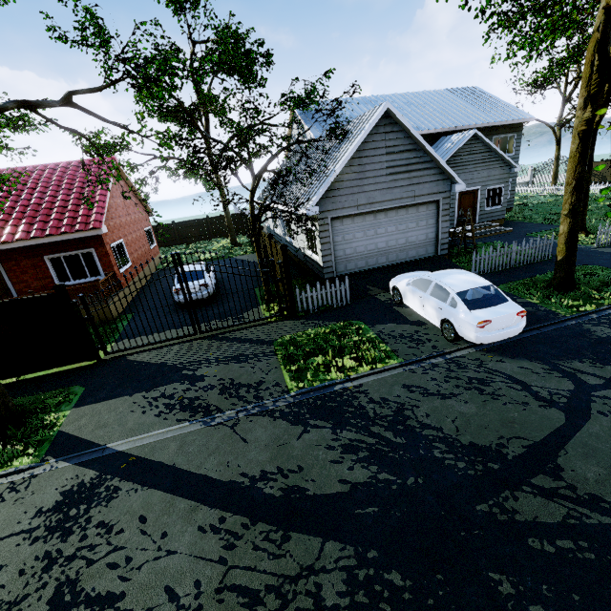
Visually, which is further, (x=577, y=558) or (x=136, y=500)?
(x=136, y=500)

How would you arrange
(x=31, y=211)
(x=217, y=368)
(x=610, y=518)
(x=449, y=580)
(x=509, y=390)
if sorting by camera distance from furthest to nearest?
1. (x=31, y=211)
2. (x=217, y=368)
3. (x=509, y=390)
4. (x=610, y=518)
5. (x=449, y=580)

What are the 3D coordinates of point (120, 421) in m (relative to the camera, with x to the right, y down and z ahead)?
(-4.33, 2.72, 7.16)

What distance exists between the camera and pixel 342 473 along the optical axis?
5188 mm

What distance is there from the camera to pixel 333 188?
1184 centimetres

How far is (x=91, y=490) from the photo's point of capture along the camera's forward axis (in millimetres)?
5535

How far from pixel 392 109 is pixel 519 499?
12020 mm

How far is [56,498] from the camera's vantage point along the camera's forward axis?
5.46 m

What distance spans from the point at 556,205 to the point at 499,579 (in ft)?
94.7

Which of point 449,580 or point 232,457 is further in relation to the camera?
point 232,457

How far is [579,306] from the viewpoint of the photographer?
937 cm

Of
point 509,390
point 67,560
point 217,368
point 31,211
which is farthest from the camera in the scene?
point 31,211

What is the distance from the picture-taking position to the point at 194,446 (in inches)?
244

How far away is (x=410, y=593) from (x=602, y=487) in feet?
10.7

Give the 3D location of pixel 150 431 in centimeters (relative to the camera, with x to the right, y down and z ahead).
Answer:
(-344, 279, 678)

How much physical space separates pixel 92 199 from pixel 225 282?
710 centimetres

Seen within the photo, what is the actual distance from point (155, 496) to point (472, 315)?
7786 mm

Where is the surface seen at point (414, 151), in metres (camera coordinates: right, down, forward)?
(4.36, -6.14, 12.17)

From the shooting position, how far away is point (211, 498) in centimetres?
506

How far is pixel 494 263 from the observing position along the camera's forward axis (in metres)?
12.7

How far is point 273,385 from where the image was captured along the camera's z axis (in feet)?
25.3

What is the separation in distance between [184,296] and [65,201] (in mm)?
9285

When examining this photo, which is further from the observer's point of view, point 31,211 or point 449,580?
point 31,211
